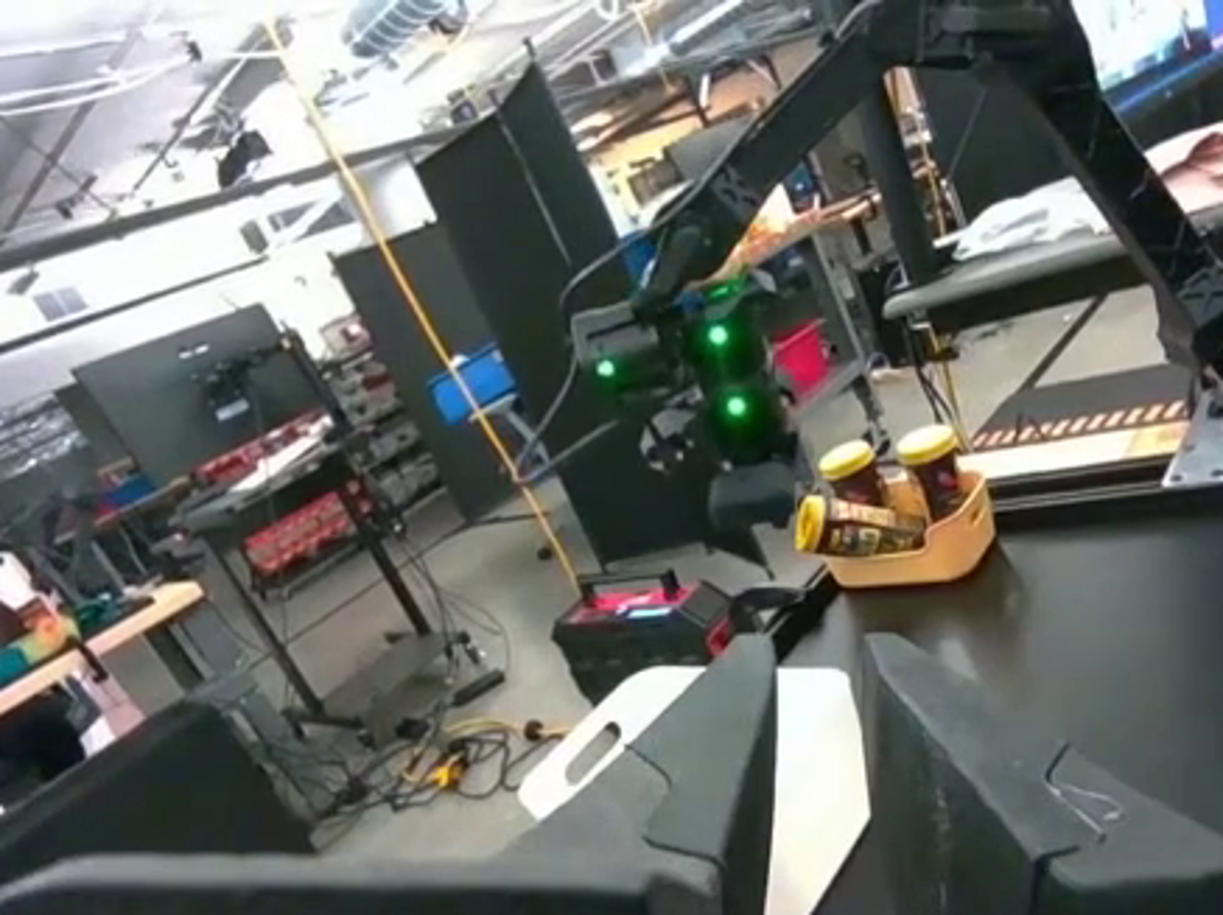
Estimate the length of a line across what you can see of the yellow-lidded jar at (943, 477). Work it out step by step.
True size ≈ 7.6 cm
Opposite edges: (920, 430), (959, 508)
Size in pixels = √((959 - 920)² + (508 - 430)²) = 87 px
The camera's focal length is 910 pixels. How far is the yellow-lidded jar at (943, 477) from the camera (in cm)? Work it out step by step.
Depth = focal length · true size / size in pixels = 910 · 7.6 / 87 = 79.5 cm
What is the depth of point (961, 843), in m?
0.071
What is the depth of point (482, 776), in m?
2.661
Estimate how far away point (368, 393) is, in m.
5.135
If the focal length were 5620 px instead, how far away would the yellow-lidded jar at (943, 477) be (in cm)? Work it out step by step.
Depth = focal length · true size / size in pixels = 5620 · 7.6 / 87 = 490.9 cm
